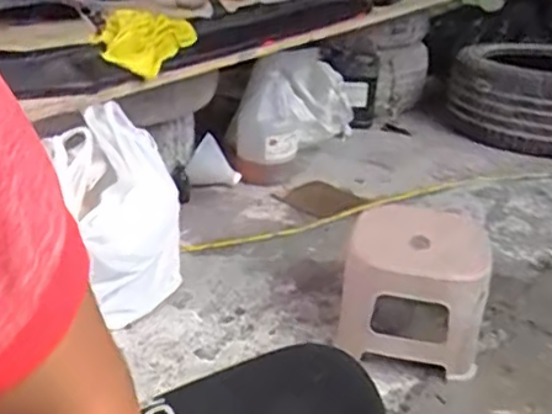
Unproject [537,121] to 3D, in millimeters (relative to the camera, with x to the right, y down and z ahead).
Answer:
(762, -249, 2045)

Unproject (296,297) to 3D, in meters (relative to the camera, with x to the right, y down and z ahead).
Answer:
(0.038, 0.172, 1.321)

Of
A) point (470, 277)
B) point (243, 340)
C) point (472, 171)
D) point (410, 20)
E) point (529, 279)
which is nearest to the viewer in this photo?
point (470, 277)

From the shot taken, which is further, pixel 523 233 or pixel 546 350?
pixel 523 233

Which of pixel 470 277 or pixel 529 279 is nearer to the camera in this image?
pixel 470 277

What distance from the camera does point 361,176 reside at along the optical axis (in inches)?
78.67

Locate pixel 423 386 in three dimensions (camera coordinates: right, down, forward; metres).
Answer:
(0.229, 0.279, 1.088)

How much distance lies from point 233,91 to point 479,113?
2.750 feet

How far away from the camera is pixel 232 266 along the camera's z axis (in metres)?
1.413

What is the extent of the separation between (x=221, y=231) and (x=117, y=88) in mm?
534

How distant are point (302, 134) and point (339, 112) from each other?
13.0 centimetres

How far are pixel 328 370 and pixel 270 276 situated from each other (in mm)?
899

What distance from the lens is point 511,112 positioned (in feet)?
6.594

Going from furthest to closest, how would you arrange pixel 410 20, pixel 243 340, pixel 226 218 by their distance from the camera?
pixel 410 20, pixel 226 218, pixel 243 340

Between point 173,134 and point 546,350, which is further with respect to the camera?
point 173,134

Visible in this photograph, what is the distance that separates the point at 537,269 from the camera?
4.849 feet

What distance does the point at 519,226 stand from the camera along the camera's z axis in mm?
1677

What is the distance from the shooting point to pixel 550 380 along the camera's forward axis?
1120mm

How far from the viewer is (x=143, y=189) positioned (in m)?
1.181

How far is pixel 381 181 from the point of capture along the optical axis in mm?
1949

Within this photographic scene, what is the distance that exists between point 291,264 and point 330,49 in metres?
1.024

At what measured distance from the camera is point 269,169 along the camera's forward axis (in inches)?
71.06

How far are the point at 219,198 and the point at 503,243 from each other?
0.659m
